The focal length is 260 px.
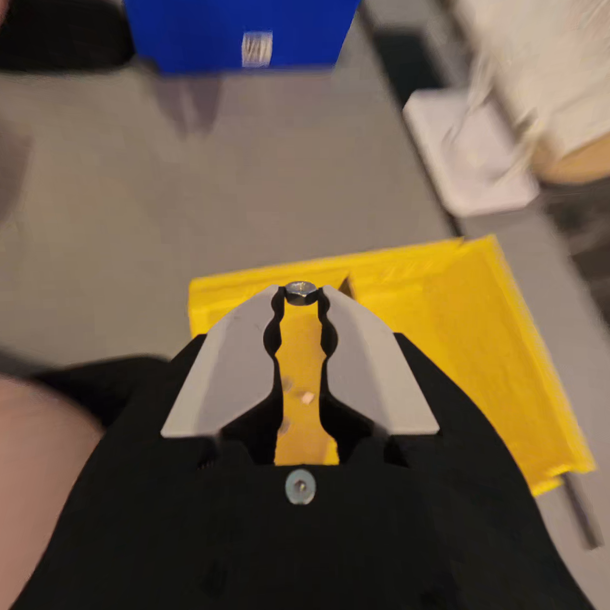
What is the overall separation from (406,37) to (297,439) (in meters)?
0.689

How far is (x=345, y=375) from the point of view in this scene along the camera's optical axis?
7.9 centimetres

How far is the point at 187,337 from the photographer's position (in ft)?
0.933

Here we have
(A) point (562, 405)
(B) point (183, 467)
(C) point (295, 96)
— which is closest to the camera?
(B) point (183, 467)

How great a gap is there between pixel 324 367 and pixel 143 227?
31.6 centimetres

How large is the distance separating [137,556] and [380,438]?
5.0 cm

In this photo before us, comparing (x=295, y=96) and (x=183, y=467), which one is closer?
(x=183, y=467)

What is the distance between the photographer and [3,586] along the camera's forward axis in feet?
0.700

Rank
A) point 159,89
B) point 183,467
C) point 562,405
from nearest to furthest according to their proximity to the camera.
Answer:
1. point 183,467
2. point 562,405
3. point 159,89

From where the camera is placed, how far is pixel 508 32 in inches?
10.75

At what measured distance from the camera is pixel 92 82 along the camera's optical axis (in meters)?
0.341

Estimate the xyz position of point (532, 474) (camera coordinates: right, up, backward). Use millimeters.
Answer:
(186, -139, -216)

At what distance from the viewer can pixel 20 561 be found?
21.8 centimetres

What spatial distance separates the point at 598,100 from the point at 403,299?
0.788 feet

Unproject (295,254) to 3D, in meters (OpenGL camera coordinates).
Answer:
(-0.013, 0.063, -0.331)

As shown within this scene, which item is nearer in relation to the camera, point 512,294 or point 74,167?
point 512,294

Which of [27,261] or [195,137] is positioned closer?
[27,261]

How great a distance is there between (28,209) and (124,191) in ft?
0.318

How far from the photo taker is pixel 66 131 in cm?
31.8

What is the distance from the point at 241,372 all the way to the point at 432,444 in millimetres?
54

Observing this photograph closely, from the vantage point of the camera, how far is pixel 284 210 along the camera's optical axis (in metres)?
0.344

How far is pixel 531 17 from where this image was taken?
25.9 cm

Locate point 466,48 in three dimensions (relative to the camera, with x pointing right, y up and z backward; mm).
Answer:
(316, 500, -512)
